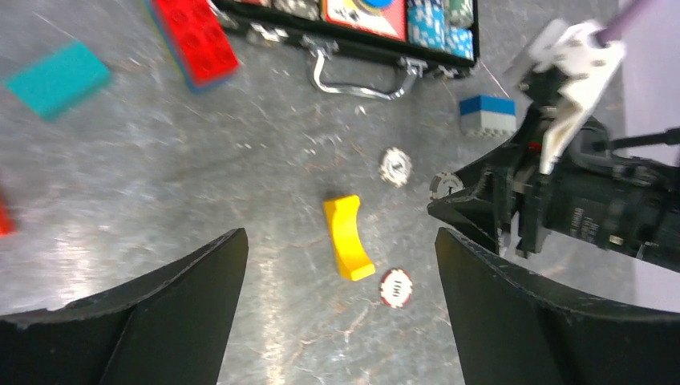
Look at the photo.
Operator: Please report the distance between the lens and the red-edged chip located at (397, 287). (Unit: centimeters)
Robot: roughly 36.8 cm
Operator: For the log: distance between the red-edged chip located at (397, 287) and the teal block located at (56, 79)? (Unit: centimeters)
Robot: roughly 32.9 cm
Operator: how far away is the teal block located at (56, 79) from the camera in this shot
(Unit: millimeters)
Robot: roughly 216 mm
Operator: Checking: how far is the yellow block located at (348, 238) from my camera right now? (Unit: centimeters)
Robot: roughly 33.3 cm
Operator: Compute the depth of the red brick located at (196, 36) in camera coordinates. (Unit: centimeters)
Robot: roughly 23.4 cm
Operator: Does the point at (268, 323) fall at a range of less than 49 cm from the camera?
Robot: yes
